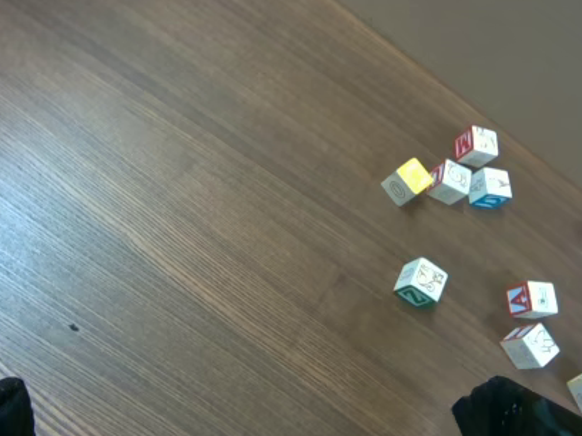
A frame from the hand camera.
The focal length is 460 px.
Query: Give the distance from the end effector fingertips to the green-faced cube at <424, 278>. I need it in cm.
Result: 34.3 cm
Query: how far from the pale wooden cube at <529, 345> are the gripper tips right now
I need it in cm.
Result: 40.6 cm
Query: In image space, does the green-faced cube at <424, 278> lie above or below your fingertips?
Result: above
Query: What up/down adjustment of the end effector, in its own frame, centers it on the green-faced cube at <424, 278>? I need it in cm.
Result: 13.7 cm down
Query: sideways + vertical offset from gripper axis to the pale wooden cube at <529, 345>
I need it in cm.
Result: 24.4 cm to the right, 19.5 cm down
